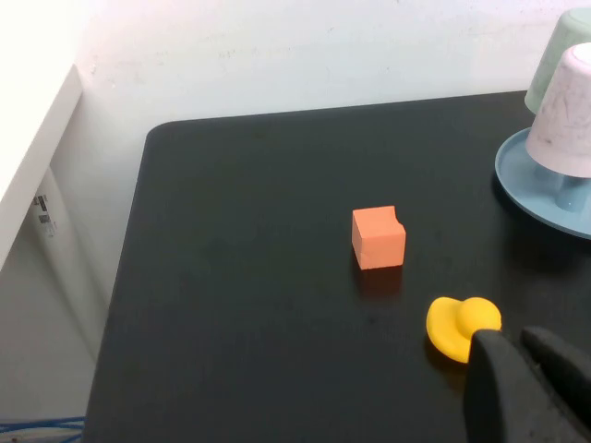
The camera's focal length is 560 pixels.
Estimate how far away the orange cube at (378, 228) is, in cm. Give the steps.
Physical span ≈ 5.3 cm
Opposite edges: (376, 208), (382, 267)
Span in pixels = √((382 − 376)² + (267 − 208)²) = 59 px
Distance = focal length × physical span ÷ span in pixels = 560 × 5.3 ÷ 59 = 50.3 cm
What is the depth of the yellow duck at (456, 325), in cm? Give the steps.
Physical span ≈ 4.9 cm
Opposite edges: (435, 346), (483, 299)
Span in pixels = √((483 − 435)² + (346 − 299)²) = 67 px
Distance = focal length × physical span ÷ span in pixels = 560 × 4.9 ÷ 67 = 41.0 cm
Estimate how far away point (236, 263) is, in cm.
49.7
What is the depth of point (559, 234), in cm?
50.9
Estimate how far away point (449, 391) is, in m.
0.39
